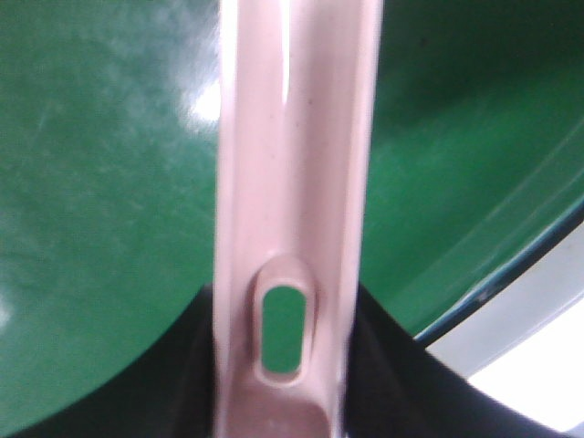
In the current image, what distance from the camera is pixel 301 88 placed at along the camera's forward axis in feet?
0.352

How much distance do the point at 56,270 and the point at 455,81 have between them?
244 millimetres

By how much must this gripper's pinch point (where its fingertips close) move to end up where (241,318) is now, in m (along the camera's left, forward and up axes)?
(0.008, -0.027, 0.005)

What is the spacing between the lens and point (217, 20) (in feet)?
0.588

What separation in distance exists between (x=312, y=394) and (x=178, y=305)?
0.193 meters

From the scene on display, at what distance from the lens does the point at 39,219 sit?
0.256 meters

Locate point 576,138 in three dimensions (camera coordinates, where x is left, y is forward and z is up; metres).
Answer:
(-0.117, 0.179, 0.024)

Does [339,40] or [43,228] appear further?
[43,228]

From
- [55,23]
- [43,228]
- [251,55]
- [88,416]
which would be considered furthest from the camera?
[43,228]

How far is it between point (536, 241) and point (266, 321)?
133mm

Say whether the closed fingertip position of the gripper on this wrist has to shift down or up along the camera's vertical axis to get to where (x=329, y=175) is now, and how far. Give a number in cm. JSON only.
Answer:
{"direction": "up", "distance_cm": 3.6}

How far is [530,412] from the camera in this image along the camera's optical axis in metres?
0.212

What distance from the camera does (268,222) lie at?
0.358ft

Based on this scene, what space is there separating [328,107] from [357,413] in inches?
2.65

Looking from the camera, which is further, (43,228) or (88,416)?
(43,228)

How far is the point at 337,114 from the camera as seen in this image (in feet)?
0.345

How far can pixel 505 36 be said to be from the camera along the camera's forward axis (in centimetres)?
16.4

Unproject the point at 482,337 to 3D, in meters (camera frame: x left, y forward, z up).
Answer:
(-0.096, 0.213, -0.065)

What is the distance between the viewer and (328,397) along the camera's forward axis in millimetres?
91

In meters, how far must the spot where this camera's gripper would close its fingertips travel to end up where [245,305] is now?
0.024

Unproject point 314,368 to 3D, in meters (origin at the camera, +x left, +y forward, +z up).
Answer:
(-0.006, 0.077, -0.029)

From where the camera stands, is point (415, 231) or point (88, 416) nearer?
point (88, 416)

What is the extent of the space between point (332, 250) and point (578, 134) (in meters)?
0.135

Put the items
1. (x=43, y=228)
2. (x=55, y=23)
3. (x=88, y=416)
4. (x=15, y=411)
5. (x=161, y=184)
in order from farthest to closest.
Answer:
(x=15, y=411)
(x=43, y=228)
(x=161, y=184)
(x=55, y=23)
(x=88, y=416)

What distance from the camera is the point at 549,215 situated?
196mm

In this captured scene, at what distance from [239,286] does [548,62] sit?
0.144m

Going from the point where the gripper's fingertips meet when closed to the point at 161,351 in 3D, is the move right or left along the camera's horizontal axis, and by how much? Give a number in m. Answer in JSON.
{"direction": "left", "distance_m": 0.021}
